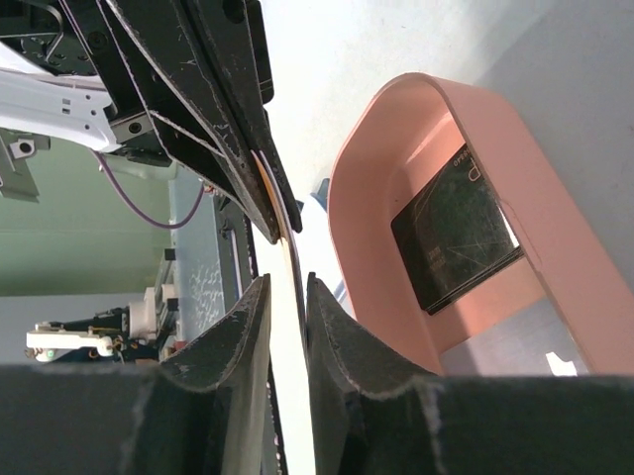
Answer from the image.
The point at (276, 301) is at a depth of 42 centimetres.
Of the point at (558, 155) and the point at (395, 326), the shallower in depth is the point at (558, 155).
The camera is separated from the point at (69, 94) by 46 centimetres.
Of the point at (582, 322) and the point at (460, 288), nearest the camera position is the point at (582, 322).
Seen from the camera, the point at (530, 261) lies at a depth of 13 centimetres.
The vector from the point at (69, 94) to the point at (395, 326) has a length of 45 centimetres.
